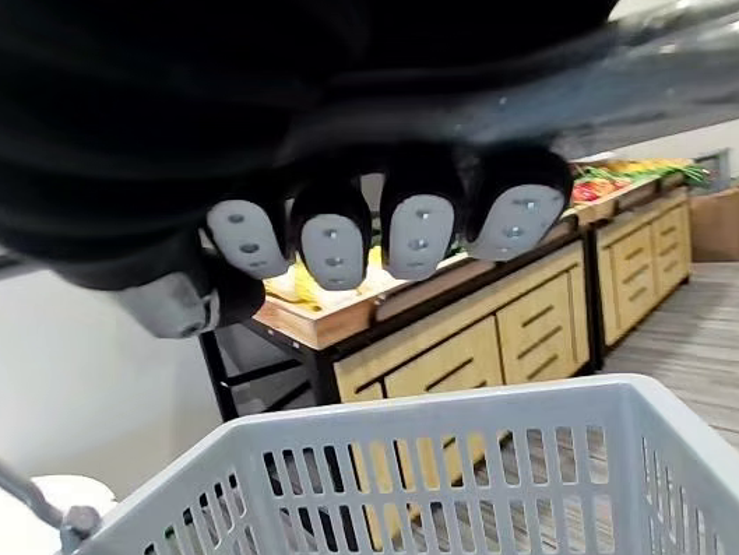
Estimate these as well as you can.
Would you say the handle bar at (675,48) is behind the point at (722,387), depth-wise, from the camera's view?
[a] No [b] Yes

a

Depth estimate for the point at (421,70), please.
[a] 3 inches [b] 5 inches [c] 8 inches

a

What distance is there between the point at (207,545) and the handle bar at (675,48)?
[a] 11 inches [b] 23 inches [c] 92 inches [d] 46 inches

a

